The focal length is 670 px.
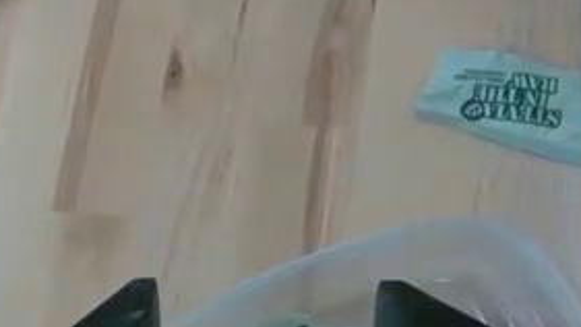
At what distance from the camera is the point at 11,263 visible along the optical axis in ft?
0.946

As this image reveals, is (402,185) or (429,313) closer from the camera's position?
(429,313)

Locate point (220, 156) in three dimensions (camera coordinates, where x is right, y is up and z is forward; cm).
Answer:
(-3.0, 0.3, 27.8)

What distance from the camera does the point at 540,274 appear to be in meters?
0.238

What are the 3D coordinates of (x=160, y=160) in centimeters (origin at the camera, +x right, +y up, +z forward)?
(-5.7, 0.1, 28.4)

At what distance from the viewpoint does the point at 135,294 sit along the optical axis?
0.097 m

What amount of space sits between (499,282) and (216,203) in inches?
4.34

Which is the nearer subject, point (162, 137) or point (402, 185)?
point (402, 185)

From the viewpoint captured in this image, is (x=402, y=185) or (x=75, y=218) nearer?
(x=402, y=185)

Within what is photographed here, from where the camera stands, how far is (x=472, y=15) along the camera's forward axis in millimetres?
268

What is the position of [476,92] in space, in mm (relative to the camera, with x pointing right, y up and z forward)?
(66, 26, 255)

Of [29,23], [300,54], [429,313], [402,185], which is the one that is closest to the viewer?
[429,313]

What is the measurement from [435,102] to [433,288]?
6.9 cm

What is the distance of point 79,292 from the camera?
0.906 ft

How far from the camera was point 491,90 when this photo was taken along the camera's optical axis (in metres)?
0.253

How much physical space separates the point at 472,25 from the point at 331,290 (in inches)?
4.49

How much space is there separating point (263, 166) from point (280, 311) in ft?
0.191

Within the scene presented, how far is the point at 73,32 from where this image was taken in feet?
1.029

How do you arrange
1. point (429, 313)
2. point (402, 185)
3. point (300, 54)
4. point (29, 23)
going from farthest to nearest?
point (29, 23)
point (300, 54)
point (402, 185)
point (429, 313)

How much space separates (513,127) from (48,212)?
195 millimetres

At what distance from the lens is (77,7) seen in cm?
31.7

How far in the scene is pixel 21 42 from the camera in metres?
0.319

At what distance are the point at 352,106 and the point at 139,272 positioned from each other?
110 mm
